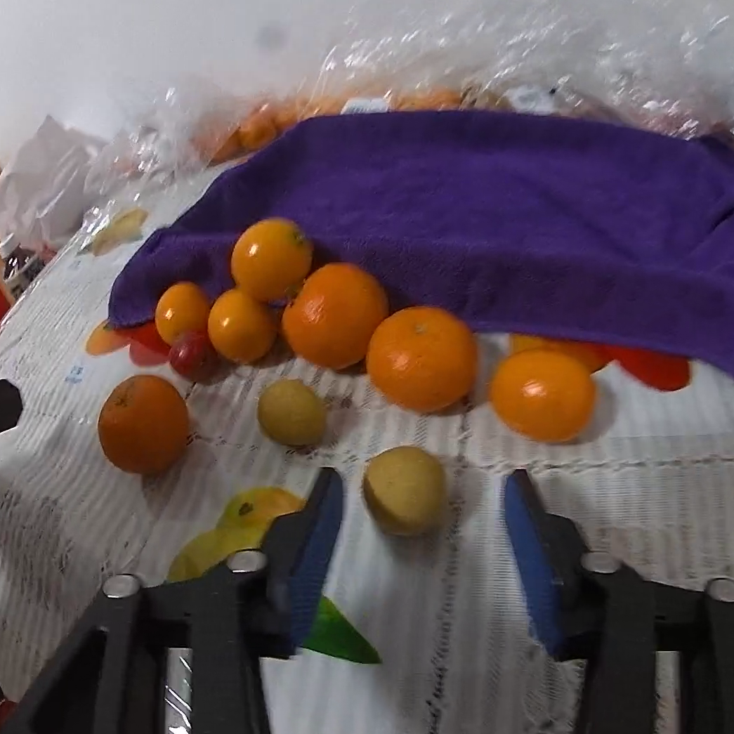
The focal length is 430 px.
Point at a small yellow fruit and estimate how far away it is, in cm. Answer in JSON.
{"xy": [403, 489], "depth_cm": 12.1}
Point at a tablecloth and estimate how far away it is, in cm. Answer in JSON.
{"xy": [660, 523], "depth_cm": 12.1}
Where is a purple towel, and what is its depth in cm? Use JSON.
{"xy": [485, 207], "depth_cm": 24.8}
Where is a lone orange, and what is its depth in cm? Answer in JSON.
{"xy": [142, 424], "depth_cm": 13.4}
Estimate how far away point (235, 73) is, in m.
0.422
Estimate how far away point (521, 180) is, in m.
0.268
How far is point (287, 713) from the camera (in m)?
0.091
